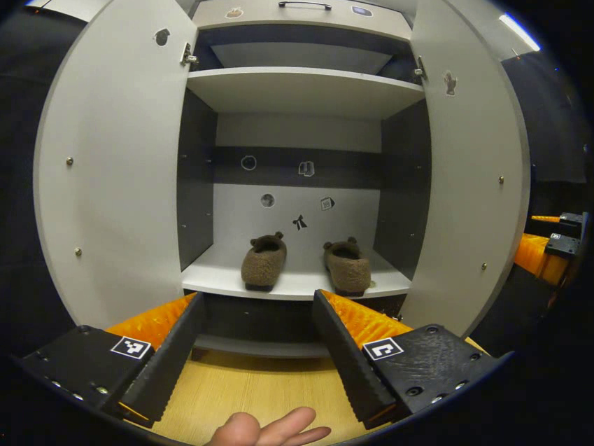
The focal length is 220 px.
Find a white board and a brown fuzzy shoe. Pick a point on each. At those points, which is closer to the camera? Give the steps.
White board: at (105, 198), depth ≈ 21.5 cm
Brown fuzzy shoe: at (264, 261), depth ≈ 40.4 cm
Comparison: 21.5 < 40.4
Closer: white board
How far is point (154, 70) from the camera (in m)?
0.258
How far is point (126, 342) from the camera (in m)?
0.065
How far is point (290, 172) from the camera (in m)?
0.619
